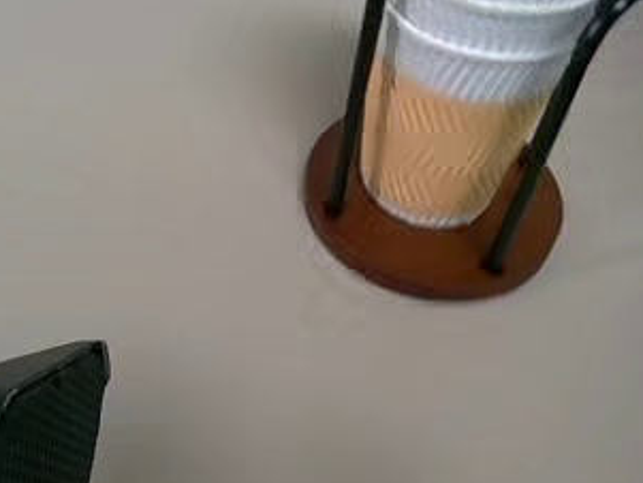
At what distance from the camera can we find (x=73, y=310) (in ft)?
0.938

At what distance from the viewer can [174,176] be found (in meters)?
0.334

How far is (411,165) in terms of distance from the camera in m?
0.306

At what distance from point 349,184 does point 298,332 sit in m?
0.069

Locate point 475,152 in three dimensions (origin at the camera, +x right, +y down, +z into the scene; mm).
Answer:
(52, -30, 292)

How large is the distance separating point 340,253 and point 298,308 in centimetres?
2.9

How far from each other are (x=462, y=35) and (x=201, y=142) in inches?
5.15

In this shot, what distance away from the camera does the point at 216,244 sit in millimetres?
315

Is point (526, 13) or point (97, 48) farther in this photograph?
point (97, 48)

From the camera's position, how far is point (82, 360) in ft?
0.311

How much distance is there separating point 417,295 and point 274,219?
0.063 m

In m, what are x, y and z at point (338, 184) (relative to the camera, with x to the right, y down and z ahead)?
(0.006, -0.020, 0.314)

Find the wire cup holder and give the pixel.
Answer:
[436,263]

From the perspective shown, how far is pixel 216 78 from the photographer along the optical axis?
37.3 cm

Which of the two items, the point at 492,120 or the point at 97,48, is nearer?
the point at 492,120

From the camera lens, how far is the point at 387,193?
324mm

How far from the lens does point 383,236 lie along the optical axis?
31.8cm
